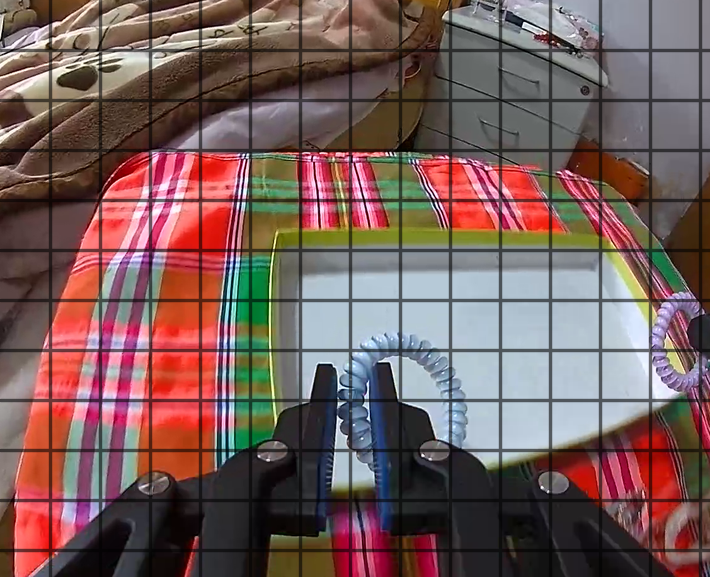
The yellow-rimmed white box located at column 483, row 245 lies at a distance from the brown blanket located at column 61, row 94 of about 692 millimeters.
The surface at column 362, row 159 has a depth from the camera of 349 millimeters.
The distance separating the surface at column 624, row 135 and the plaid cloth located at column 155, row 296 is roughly 1256 millimeters.
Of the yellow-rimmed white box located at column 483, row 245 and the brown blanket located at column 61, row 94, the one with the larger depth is the brown blanket.
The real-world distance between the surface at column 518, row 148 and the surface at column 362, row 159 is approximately 675 millimeters.
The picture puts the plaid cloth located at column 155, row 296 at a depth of 223 millimeters.
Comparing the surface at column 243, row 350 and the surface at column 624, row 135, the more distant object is the surface at column 624, row 135.
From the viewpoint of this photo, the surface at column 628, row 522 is 162 millimeters away.
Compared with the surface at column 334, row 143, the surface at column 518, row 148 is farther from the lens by 204 millimeters.
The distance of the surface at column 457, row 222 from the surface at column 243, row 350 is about 198 millimeters.
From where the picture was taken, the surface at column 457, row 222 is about 310 millimeters away.
